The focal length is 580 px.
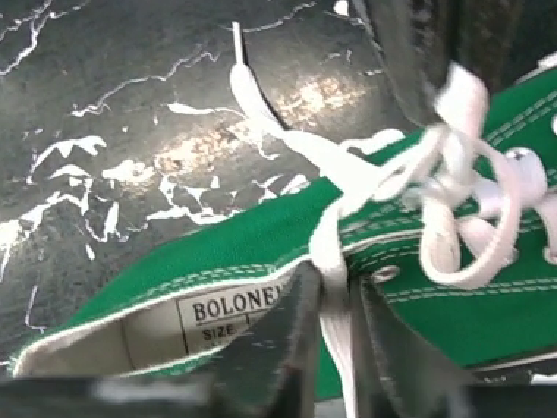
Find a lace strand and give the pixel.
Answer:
(339,338)

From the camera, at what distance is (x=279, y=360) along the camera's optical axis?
89 millimetres

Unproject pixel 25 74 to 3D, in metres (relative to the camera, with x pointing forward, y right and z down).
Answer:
(0.260, -0.108, -0.058)

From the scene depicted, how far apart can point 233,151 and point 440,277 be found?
0.126m

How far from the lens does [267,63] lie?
0.226 meters

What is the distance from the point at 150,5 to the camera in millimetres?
243

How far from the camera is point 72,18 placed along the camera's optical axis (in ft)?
0.834

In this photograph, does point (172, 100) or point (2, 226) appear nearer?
point (172, 100)

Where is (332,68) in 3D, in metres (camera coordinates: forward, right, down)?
(0.218, 0.021, -0.054)

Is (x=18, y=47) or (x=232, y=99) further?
(x=18, y=47)

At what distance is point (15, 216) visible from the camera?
25.9 cm

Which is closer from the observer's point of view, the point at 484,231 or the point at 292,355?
the point at 292,355

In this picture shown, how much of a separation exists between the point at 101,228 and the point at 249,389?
183 millimetres

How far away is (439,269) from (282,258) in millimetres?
52

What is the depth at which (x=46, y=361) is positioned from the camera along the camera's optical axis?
0.166 metres

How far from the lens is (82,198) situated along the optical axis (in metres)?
0.249

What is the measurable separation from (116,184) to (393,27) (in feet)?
0.595

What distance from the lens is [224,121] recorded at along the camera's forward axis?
23.1 cm
